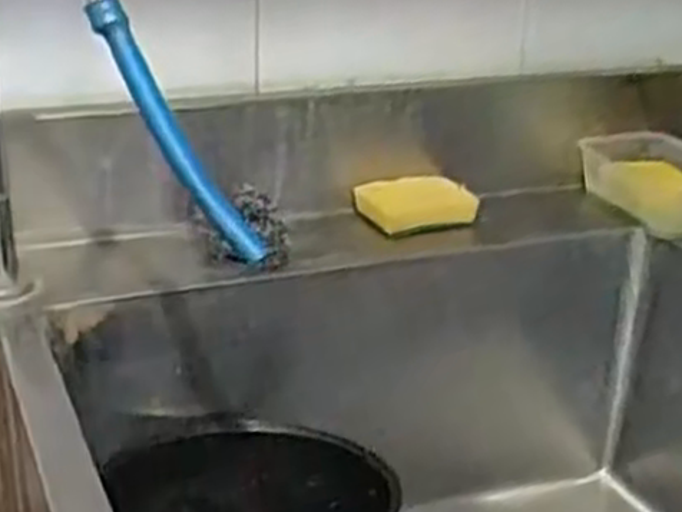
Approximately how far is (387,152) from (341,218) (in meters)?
0.088

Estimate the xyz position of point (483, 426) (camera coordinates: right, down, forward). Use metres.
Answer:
(0.171, 0.204, 1.269)

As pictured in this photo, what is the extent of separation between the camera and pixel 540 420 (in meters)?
1.223

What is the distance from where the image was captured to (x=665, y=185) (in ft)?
3.631

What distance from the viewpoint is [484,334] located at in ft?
4.058

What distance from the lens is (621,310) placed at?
3.659ft

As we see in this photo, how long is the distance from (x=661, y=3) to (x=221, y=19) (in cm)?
57.3

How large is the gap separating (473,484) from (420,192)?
0.431 m

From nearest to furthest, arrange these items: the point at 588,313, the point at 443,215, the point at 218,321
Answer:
the point at 218,321
the point at 443,215
the point at 588,313

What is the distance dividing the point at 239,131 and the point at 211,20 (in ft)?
0.369

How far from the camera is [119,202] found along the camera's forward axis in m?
0.959

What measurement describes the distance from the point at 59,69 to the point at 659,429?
2.285ft

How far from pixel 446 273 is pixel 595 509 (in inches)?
12.55

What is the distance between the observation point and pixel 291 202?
1051 millimetres

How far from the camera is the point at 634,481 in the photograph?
115.7 cm

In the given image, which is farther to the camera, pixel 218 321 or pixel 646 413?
pixel 646 413

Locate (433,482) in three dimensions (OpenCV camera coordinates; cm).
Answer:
(11.5, 28.2, 131.8)

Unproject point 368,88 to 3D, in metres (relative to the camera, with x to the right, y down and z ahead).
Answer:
(0.028, -0.167, 1.072)

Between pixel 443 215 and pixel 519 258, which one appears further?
pixel 519 258

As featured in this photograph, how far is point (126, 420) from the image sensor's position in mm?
920

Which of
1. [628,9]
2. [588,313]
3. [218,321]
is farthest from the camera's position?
[628,9]

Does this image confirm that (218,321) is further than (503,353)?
No

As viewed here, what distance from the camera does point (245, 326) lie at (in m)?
0.940
